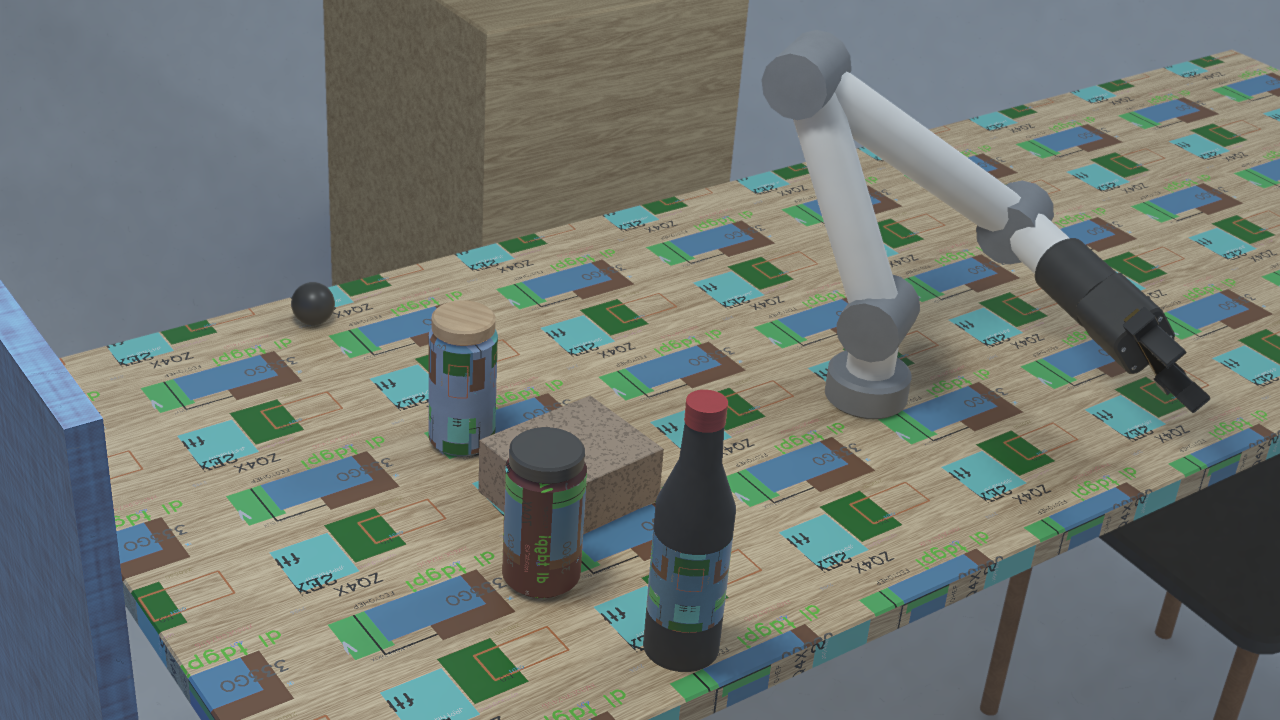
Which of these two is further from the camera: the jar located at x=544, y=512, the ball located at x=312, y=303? the ball
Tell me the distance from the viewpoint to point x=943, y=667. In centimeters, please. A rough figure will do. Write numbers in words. two hundred seventy-five centimetres
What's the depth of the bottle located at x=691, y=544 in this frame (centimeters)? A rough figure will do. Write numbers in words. one hundred twenty-seven centimetres
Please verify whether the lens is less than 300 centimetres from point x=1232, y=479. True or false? true
